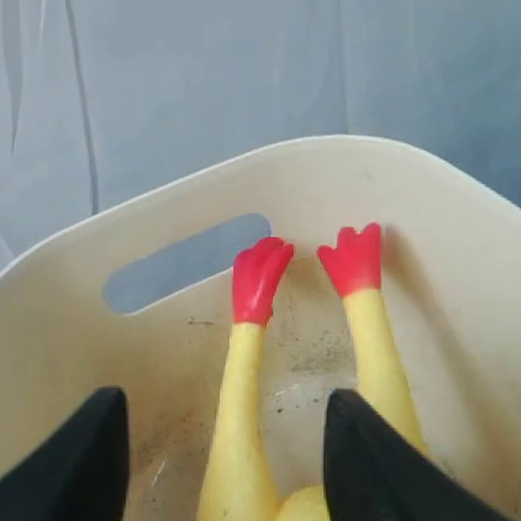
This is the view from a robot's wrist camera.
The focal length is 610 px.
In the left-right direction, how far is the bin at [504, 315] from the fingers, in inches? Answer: 3.6 inches right.
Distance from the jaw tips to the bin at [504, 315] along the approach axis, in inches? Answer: Approx. 3.4 inches.
